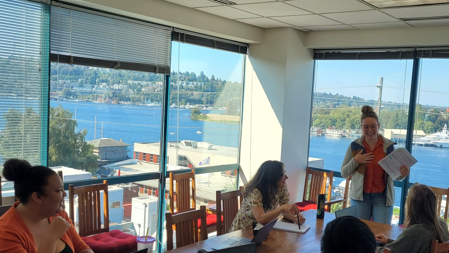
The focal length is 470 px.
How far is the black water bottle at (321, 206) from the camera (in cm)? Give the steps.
Opposite edges: (321, 193), (320, 218)
Real span: about 21.5 cm
Span in the image = sqrt((321 - 320)^2 + (218 - 193)^2) = 25 px
Distance = focal length * real span / span in the image = 470 * 21.5 / 25 = 404.2 cm
